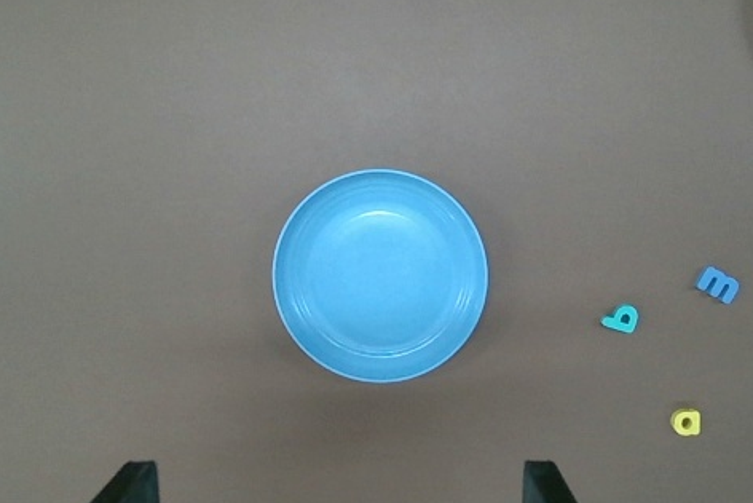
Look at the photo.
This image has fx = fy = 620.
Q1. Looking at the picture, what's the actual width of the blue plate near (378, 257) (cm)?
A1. 19.7 centimeters

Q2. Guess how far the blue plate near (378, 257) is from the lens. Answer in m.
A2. 0.586 meters

